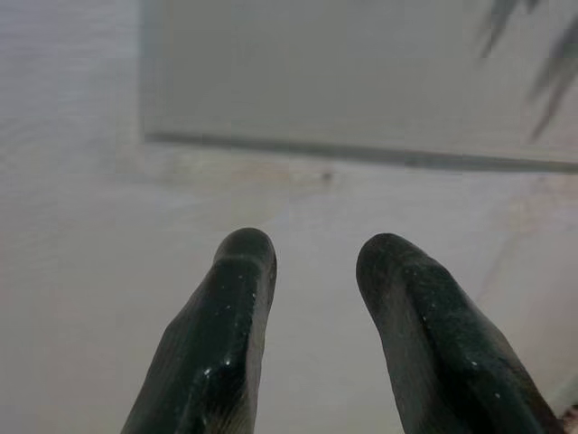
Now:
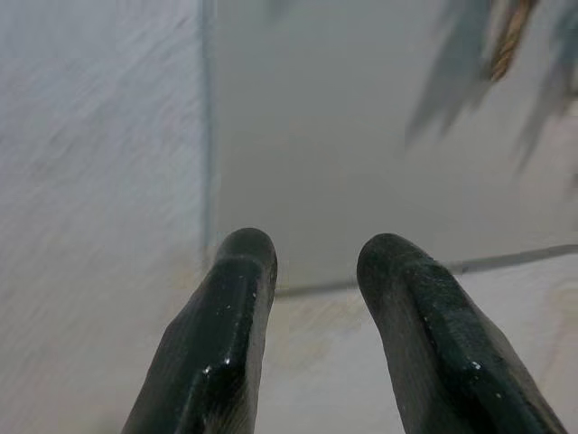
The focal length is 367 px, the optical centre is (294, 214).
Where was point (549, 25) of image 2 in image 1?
out of view
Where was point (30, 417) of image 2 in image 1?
[68, 224]
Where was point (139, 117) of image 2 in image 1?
out of view
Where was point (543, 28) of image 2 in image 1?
out of view
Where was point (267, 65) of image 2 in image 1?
out of view
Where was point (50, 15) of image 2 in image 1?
out of view
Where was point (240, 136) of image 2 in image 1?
out of view
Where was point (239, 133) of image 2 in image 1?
out of view
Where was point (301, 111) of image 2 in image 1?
out of view
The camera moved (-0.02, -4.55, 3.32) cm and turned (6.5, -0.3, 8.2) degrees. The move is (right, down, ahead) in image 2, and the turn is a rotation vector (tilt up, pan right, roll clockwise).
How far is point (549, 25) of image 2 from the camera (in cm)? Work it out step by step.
Same point in image 1: out of view, so can't triangulate
Depth by eye ≈ 16.8 cm
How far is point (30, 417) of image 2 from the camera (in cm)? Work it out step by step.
Same point in image 1: (68, 224)
Lens distortion: small
Without the rotation = (68, 224) rotated by (-6.5, 0.3, -8.2) degrees = (74, 298)
Shift in y = 298 − 417 = -119 px
Pixels from centre = 298 − 214 = 84 px
Depth = (focal length × move down − pixels from centre × move ahead) ÷ shift = (367 × (-4.55) − 84 × 3.32) ÷ (-119) = (-1669.85 − 278.88) ÷ (-119) = -1948.73 ÷ (-119) = 16.4 cm
